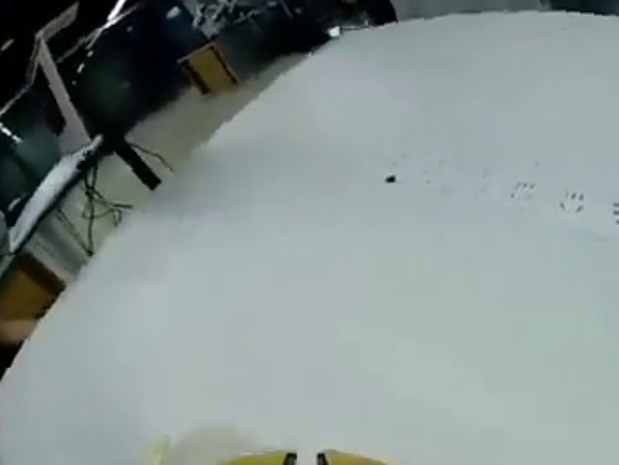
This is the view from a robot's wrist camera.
I'd like to know the distance between point 416,425 and point 62,11. Use meters. Roughly is fine. Answer: ~6.1 m
I'd like to know the distance between point 177,46 and point 115,177. Use meters. Roughly is fine. Answer: ~2.2 m
I'd like to know the distance between point 190,6 and point 400,455. Use meters. Roughly is fine. Answer: ~5.6 m
How far away from the viewer does point 400,455 sit? Use meters. Roughly is fine. Answer: 0.2 m.
Is point 115,177 nearer the camera than point 388,184 is? Answer: No
point 416,425 or point 62,11 nearer to camera Answer: Point 416,425 sits closer.
Estimate the camera's range to point 190,6. Use meters. Roughly is fine. Answer: Approximately 4.4 m.
